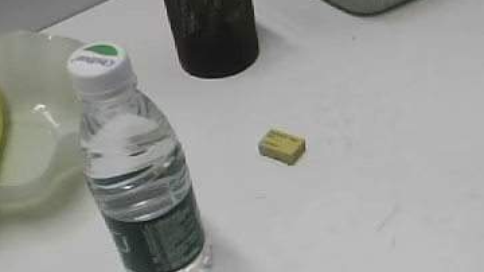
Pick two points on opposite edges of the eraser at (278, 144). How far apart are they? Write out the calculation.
Real span ~ 3.6 cm
Edge pixels: (260, 139), (303, 153)
Apparent span = sqrt((303 - 260)**2 + (153 - 139)**2) = 45 px
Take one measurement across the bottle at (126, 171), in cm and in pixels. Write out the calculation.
Real span ~ 5.6 cm
Edge pixels: (88, 182), (184, 155)
Apparent span = sqrt((184 - 88)**2 + (182 - 155)**2) = 100 px
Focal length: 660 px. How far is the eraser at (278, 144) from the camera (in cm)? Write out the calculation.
Depth = focal length * real span / apparent span = 660 * 3.6 / 45 = 52.8 cm
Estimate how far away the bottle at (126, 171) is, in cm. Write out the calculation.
Depth = focal length * real span / apparent span = 660 * 5.6 / 100 = 37.0 cm
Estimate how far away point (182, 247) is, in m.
0.415
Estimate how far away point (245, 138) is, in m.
0.548
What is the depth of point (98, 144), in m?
0.357
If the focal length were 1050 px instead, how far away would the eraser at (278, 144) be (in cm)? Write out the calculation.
Depth = focal length * real span / apparent span = 1050 * 3.6 / 45 = 84.0 cm
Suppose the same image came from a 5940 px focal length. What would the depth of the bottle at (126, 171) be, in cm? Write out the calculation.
Depth = focal length * real span / apparent span = 5940 * 5.6 / 100 = 332.6 cm
